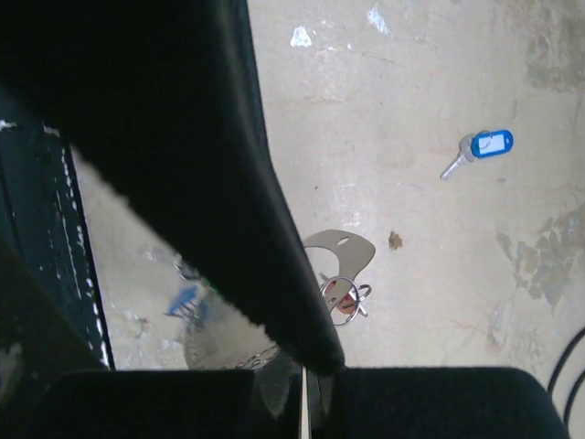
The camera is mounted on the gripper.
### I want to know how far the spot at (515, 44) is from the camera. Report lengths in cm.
35.8 centimetres

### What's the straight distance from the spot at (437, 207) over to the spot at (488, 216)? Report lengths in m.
0.060 metres

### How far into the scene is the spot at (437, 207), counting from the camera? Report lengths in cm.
36.3 centimetres

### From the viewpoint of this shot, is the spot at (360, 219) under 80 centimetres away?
yes

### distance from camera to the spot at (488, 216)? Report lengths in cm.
37.9 centimetres

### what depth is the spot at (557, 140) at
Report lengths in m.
0.386 metres

